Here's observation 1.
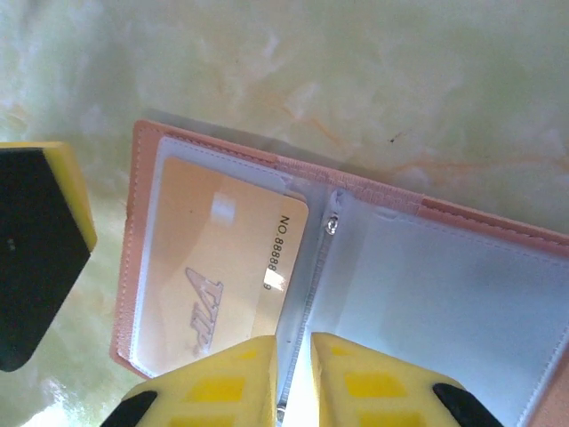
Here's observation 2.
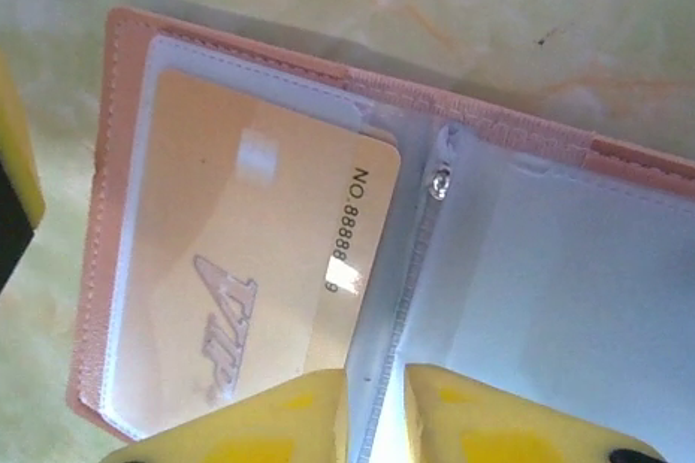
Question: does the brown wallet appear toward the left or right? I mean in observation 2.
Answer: right

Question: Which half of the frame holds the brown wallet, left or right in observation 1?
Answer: right

